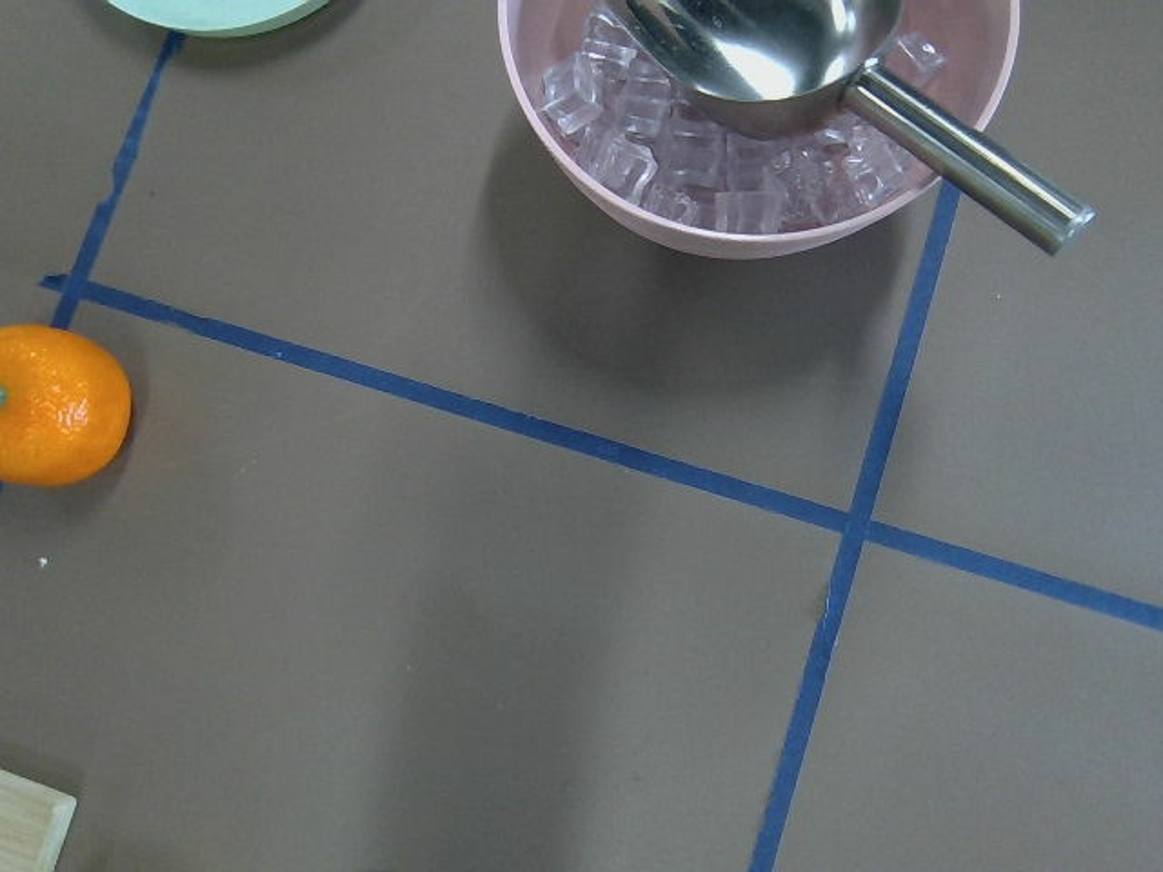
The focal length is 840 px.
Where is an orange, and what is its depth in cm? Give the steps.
Position in the image: (66, 395)
Opposite edges: (65, 331), (65, 484)
Span in the image = 484 − 331 = 153 px
Physical span ≈ 6.9 cm
Depth = focal length × physical span ÷ span in the image = 840 × 6.9 ÷ 153 = 37.9 cm
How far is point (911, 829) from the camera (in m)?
0.368
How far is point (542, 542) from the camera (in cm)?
39.2
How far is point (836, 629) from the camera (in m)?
0.380
